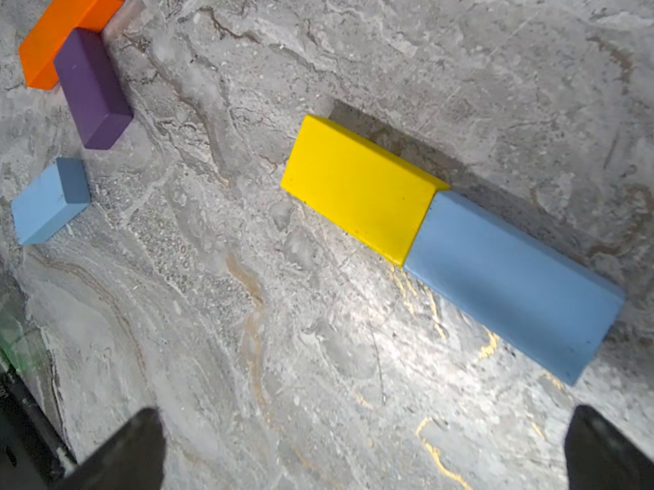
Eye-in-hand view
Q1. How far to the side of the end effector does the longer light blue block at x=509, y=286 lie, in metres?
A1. Should be 0.041 metres to the right.

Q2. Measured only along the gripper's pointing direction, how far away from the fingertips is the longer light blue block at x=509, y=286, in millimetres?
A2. About 44 millimetres along the axis.

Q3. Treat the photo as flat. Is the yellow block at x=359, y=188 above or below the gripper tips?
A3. In the photo, the yellow block at x=359, y=188 is above the gripper tips.

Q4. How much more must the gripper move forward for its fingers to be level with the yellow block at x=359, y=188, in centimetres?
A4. Roughly 7.9 centimetres.

